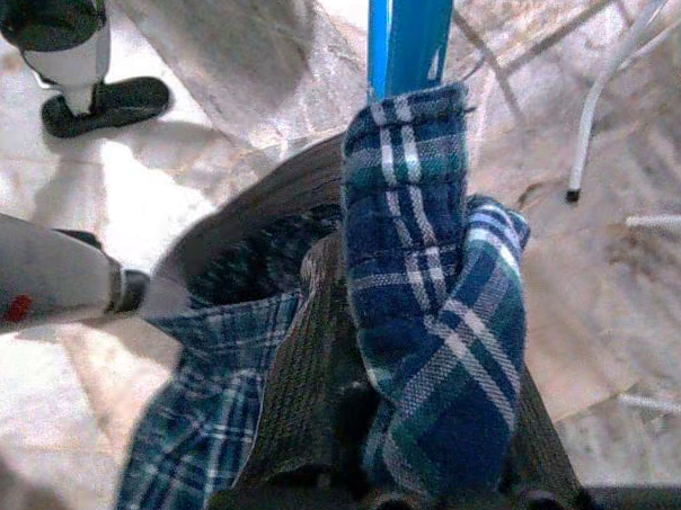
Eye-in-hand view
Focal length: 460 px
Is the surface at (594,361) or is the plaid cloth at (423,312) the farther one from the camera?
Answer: surface at (594,361)
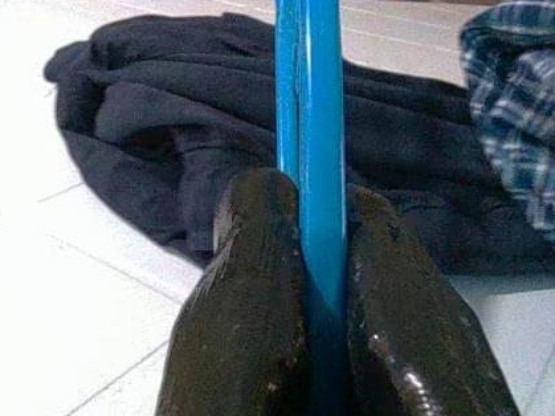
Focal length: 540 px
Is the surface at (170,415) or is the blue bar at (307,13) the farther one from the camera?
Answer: blue bar at (307,13)
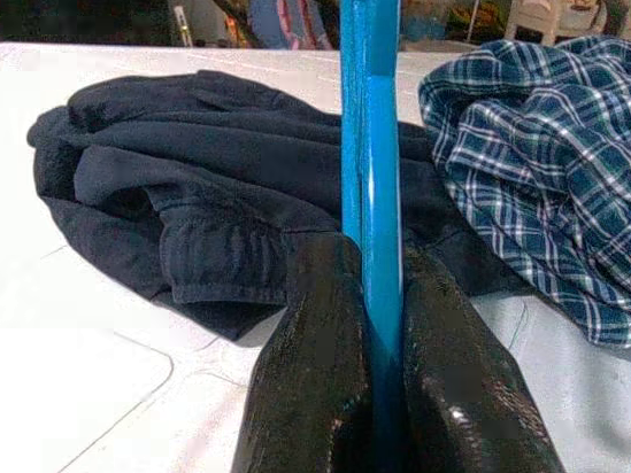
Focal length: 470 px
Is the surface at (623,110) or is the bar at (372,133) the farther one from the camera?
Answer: surface at (623,110)
